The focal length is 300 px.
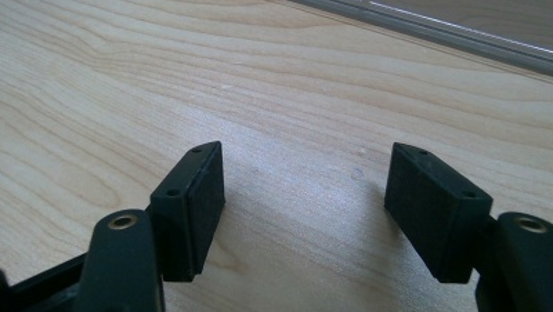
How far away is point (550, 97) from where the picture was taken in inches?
5.14

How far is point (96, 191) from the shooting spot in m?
0.112

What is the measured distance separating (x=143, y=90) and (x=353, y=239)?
108mm

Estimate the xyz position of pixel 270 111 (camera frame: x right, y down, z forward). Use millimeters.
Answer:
(-3, -19, 129)

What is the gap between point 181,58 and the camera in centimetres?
14.3

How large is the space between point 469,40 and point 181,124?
0.470ft

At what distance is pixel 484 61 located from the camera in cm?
14.0

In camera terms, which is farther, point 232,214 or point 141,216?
point 232,214

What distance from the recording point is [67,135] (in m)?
0.123

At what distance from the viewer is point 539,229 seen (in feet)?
0.195

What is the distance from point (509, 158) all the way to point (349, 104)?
67 mm

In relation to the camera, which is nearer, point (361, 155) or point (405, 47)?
point (361, 155)

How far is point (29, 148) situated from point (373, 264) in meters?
0.138

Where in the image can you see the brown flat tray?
[433,22]

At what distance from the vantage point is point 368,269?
0.098 meters

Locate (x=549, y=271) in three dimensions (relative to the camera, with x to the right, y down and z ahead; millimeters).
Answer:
(46, 19, 49)

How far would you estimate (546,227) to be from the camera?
6.0 centimetres

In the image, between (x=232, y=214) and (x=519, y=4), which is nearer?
(x=232, y=214)
